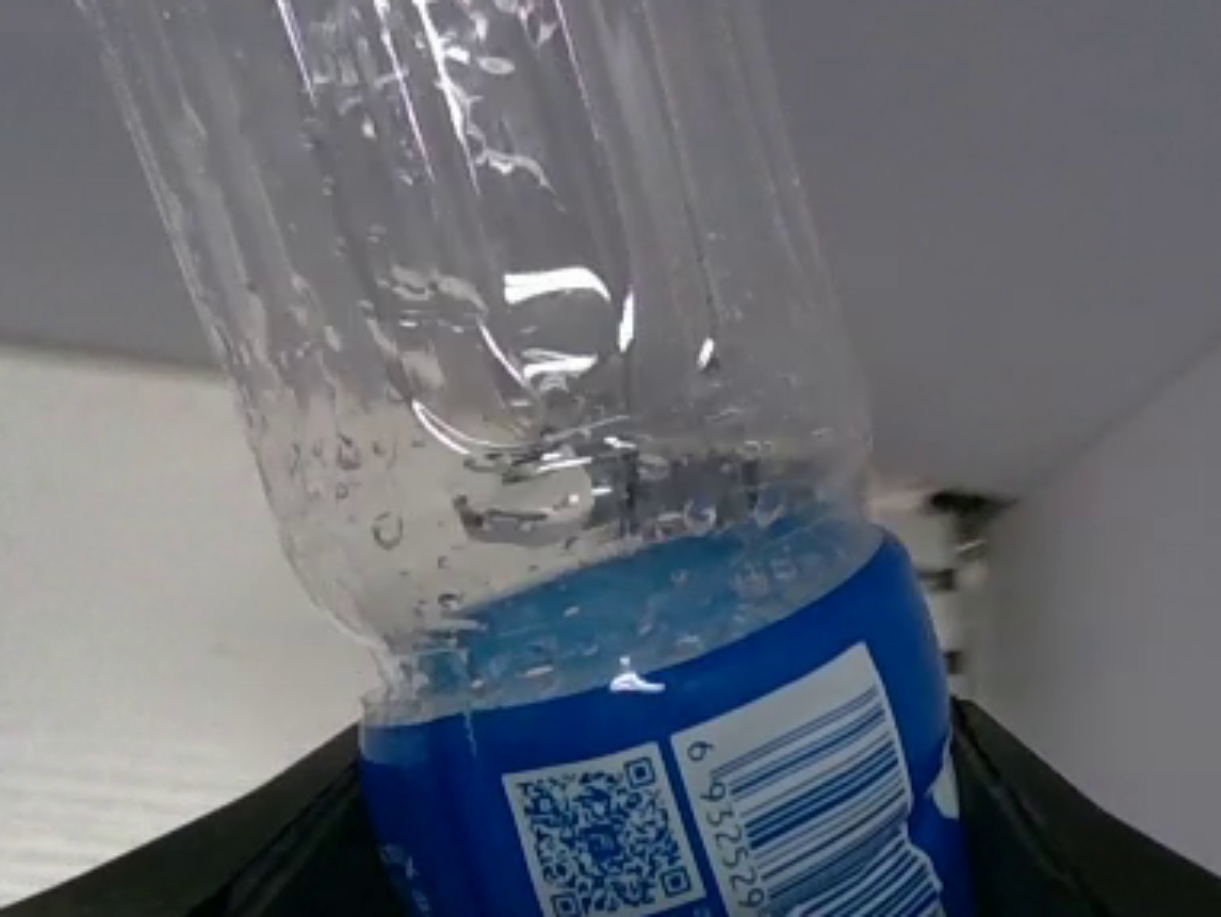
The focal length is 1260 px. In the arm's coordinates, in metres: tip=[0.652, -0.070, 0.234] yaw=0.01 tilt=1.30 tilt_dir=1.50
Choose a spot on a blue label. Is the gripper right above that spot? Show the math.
Blue label: at (685, 880)
Spot straight below the gripper: (692, 726)
Offset right in the picture ≈ -0.010 m
Offset up in the picture ≈ -0.025 m
Picture right, in the arm's axes = (cos(yaw), sin(yaw)) = (cos(0.01), sin(0.01)) = (1.000, 0.010)
Picture up, in the arm's axes = (-sin(yaw), cos(yaw)) = (-0.010, 1.000)
Move = offset right · picture right + offset up · picture up = -0.010 · (1.000, 0.010) + (-0.025) · (-0.010, 1.000) = (-0.010, -0.025) m
New position = tip + move = (0.652, -0.070) + (-0.010, -0.025) = (0.642, -0.095) m
Length of the move = √((-0.010)² + (-0.025)²) = 0.027 m
Lined up (within 0.02 m)? 0.027 ≥ 0.02, so no
